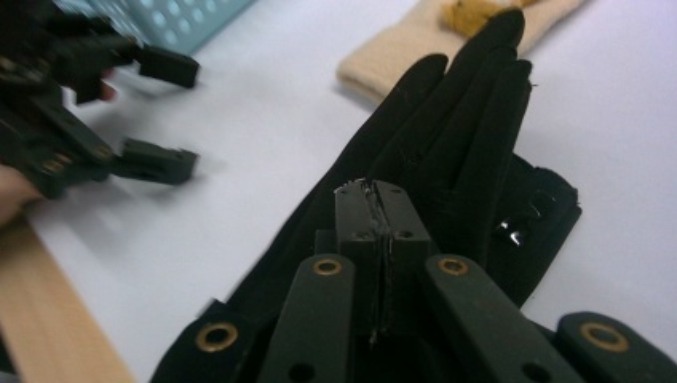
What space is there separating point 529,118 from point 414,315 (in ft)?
0.49

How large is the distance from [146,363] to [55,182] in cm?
9.5

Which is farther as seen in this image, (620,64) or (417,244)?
(620,64)

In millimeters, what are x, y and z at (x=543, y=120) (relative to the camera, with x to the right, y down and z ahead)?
(107, -37, 179)

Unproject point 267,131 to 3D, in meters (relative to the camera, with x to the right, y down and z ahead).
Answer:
(-0.045, -0.038, 0.224)

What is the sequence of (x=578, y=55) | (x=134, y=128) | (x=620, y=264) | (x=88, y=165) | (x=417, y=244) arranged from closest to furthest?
(x=417, y=244) < (x=620, y=264) < (x=88, y=165) < (x=578, y=55) < (x=134, y=128)

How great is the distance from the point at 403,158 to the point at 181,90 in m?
0.20

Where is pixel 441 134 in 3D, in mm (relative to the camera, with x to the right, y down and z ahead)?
(49, -27, 165)

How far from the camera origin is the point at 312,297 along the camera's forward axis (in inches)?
2.44

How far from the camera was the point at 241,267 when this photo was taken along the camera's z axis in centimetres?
17.6

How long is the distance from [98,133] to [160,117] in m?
0.05

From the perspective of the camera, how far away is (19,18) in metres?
0.20

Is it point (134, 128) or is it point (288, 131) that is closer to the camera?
point (288, 131)

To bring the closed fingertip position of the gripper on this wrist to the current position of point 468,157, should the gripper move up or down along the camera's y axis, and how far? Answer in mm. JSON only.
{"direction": "up", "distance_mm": 21}

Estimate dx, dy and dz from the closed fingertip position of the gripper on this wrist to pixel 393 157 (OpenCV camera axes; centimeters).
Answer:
(1.8, -2.3, 5.4)

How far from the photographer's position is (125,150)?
0.590 feet

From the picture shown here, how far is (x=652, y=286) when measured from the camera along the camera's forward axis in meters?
0.13

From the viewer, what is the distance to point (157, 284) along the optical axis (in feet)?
0.59

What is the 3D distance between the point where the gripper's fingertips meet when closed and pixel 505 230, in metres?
0.06

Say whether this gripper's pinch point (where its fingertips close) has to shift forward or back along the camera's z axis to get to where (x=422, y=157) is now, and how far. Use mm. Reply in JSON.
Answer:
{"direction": "forward", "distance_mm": 51}

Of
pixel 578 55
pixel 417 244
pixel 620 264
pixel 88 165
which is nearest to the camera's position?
pixel 417 244

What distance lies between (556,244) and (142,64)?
27.8 centimetres

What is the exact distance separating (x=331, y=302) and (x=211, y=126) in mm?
209

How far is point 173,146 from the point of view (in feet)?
0.78

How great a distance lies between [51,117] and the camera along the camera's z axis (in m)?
0.17

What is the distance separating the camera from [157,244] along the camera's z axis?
7.67 inches
